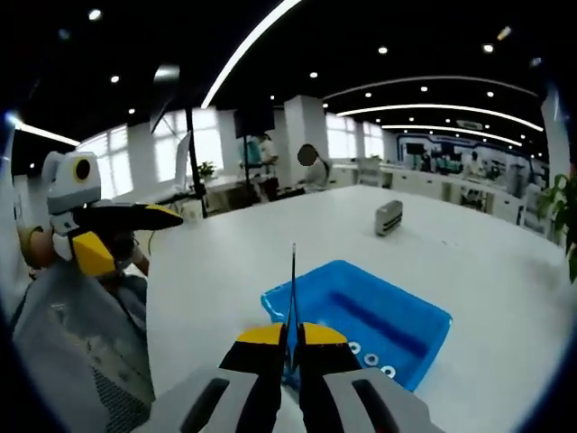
Depth of pixel [285, 299] from the viewer? Use inches. Round it. Leave out the unit. 8
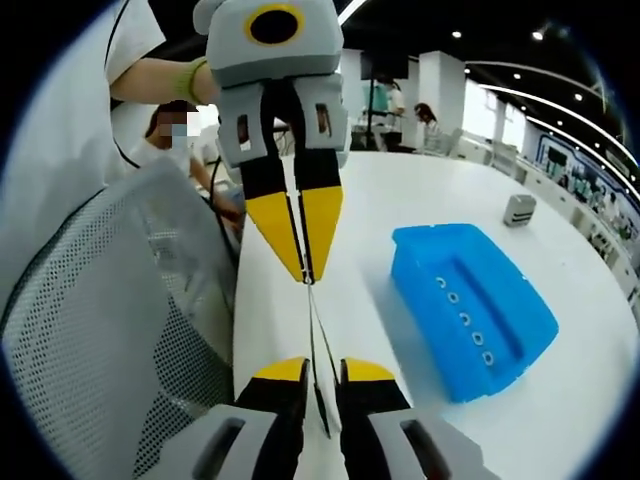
Depth of pixel [272, 152] from the viewer? Use inches. Round it. Leave out the unit. 4
